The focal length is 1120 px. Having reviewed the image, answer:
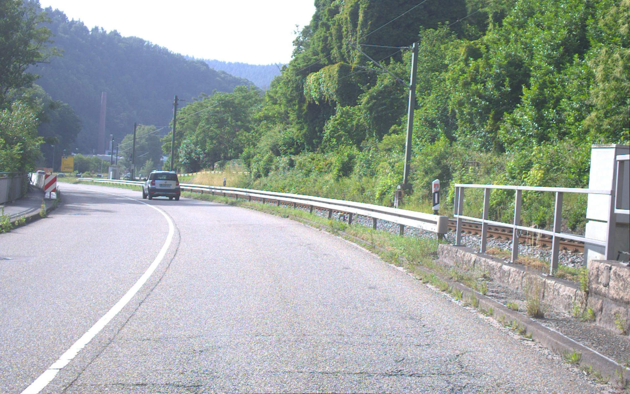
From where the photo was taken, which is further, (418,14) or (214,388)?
(418,14)

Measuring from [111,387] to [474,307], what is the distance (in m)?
6.07

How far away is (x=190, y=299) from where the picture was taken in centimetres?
1404

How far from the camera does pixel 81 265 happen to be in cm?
1888

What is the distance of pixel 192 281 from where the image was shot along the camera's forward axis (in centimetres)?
1657

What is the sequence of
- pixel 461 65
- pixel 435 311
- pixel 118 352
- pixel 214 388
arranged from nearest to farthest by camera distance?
pixel 214 388
pixel 118 352
pixel 435 311
pixel 461 65

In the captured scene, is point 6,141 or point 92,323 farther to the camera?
point 6,141

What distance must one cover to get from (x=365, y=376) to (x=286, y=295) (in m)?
6.14

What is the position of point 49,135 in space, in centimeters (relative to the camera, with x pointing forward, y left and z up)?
(5567, 1305, 281)

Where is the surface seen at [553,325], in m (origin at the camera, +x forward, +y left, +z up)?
(11.21, -2.40, -1.31)

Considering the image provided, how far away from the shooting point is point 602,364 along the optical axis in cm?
880

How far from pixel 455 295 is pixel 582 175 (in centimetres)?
2062

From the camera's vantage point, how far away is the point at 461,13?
253ft

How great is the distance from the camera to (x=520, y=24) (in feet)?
169

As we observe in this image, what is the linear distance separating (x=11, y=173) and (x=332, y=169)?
1288 inches

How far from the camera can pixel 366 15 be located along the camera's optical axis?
7849 centimetres

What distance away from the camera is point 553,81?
144 ft

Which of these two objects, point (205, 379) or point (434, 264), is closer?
point (205, 379)

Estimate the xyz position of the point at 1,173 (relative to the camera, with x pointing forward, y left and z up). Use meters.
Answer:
(36.04, 9.97, 0.62)

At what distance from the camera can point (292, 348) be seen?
10.1m

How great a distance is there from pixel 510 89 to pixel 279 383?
4105 centimetres

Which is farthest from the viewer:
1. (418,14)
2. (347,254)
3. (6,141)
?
(418,14)

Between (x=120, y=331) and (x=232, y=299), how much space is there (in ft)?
10.6
